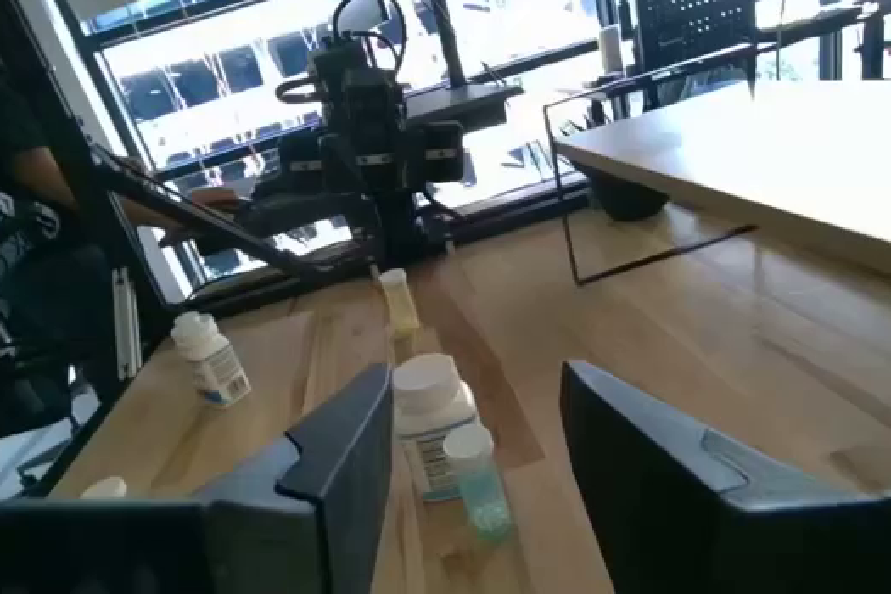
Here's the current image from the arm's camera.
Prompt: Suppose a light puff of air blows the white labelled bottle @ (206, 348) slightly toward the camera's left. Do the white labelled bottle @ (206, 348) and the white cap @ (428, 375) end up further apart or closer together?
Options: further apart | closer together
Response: further apart

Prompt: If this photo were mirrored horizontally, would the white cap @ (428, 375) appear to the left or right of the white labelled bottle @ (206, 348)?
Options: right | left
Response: left

